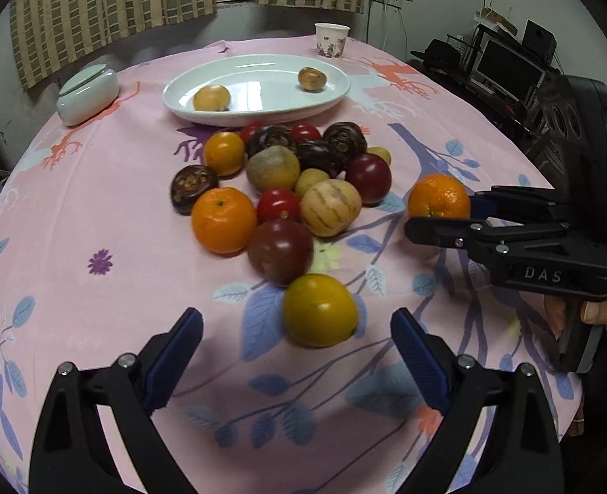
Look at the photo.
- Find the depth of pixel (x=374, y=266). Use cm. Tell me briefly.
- The camera is 17.0 cm from pixel (x=374, y=266).
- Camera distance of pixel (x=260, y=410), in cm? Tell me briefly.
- Approximately 11.3 cm.
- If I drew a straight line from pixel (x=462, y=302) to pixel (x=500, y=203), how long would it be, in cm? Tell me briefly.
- About 8.1 cm.
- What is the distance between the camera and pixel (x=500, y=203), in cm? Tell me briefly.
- That's 14.2 cm.
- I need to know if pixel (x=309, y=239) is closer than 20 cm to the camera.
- Yes
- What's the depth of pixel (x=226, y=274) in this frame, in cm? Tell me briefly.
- Roughly 15.8 cm from the viewpoint.
